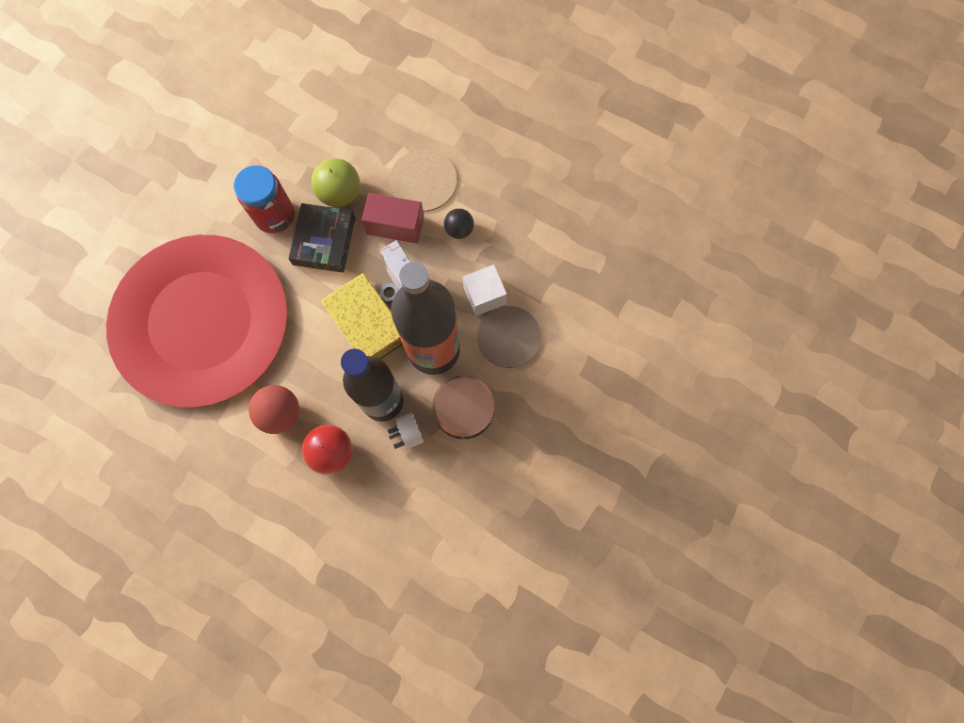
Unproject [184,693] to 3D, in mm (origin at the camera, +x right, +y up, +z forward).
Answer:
(-384, -428, 951)

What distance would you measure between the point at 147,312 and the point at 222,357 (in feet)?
0.436

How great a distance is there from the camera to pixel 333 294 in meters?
1.043

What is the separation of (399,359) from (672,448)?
1.323ft

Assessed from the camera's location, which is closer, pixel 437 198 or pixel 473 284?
pixel 473 284

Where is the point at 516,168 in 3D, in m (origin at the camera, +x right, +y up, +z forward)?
(0.052, 0.295, 1.126)

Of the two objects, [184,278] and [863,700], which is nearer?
[863,700]

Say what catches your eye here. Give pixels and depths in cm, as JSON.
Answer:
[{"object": "can", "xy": [463, 407], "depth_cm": 100.3}, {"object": "coaster", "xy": [508, 336], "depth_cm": 105.9}]

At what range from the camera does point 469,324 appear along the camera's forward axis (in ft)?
3.502

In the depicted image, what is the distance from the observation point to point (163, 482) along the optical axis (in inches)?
39.99

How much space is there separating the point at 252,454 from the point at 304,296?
0.238 meters

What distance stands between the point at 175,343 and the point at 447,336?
428 mm

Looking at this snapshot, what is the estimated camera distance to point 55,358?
3.473ft

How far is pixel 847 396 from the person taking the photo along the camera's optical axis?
3.410 ft

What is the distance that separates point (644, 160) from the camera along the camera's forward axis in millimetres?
1128

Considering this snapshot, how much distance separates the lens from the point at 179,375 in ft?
3.427

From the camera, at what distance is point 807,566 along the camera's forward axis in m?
0.985
